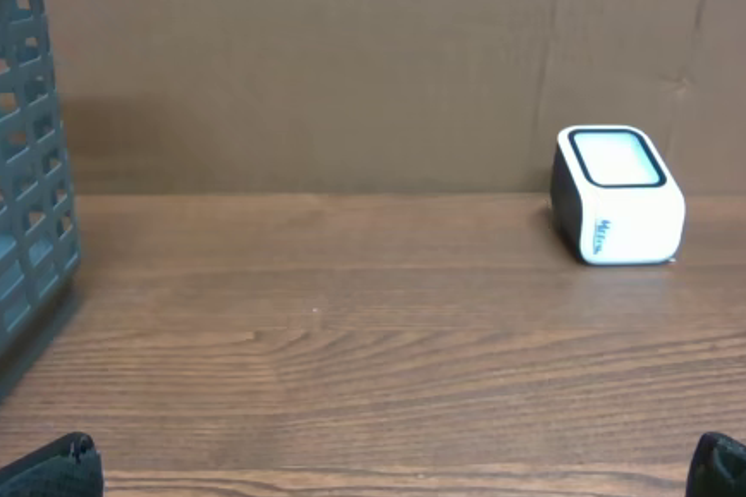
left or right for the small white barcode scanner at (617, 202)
right
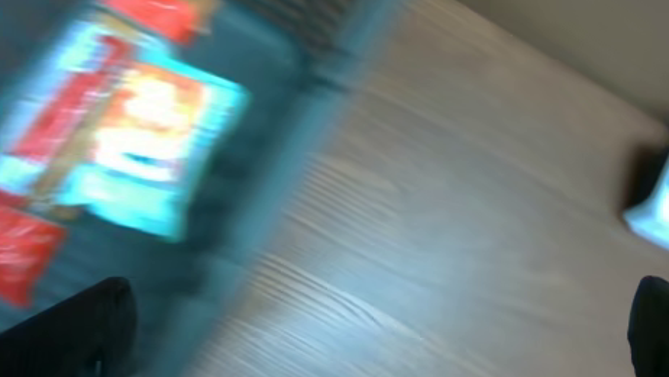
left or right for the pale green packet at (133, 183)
left
